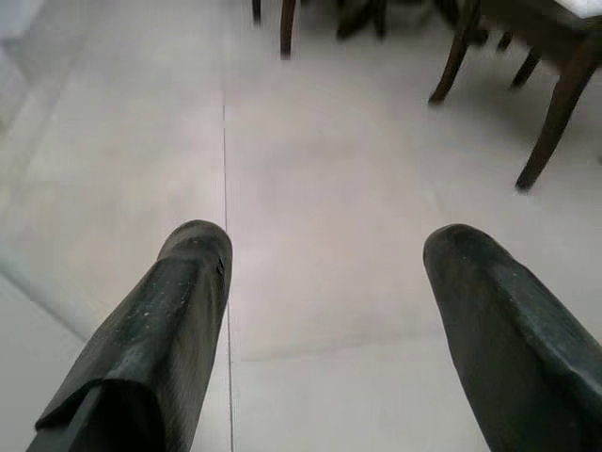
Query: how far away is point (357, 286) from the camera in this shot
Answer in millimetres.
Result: Estimated at 872 mm.
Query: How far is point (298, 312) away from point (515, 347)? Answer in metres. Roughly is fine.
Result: Close to 0.80 m.
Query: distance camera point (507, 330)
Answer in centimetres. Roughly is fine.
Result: The depth is 6 cm.
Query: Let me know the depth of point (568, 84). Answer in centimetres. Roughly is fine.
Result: 87 cm, roughly.
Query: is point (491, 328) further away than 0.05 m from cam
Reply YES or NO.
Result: YES
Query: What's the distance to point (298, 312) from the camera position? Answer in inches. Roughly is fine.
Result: Point (298, 312) sits about 33 in away.
